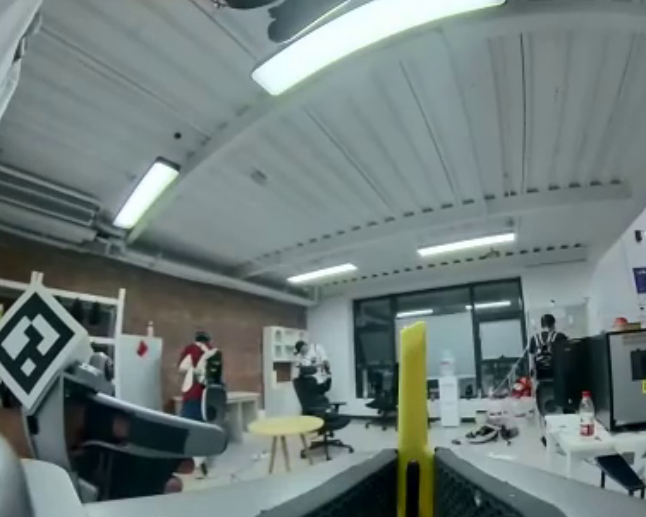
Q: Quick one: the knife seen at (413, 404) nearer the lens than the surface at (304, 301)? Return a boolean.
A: true
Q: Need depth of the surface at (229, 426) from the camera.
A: 3.62 meters
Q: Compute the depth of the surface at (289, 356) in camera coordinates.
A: 4.95 meters
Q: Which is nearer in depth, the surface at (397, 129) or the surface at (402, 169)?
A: the surface at (397, 129)
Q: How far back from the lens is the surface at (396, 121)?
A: 1.90 meters
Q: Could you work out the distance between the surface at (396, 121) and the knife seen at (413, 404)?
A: 2.17 meters
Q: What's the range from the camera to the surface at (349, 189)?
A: 2.75 meters
